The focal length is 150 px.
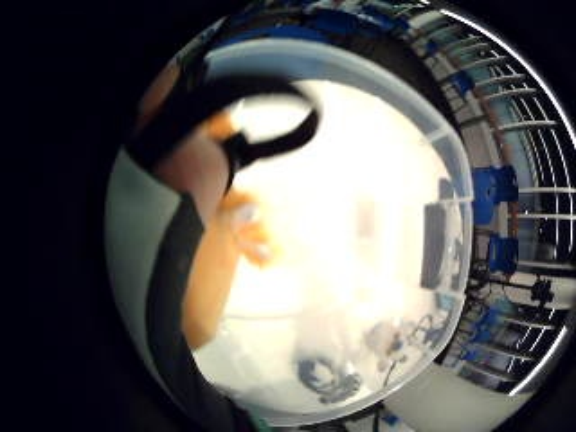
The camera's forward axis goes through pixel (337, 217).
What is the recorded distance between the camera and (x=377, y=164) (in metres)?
0.282

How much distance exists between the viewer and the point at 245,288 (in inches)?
8.05

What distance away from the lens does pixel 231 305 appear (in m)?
0.191

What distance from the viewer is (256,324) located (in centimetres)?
19.4

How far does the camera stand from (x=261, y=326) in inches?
7.74
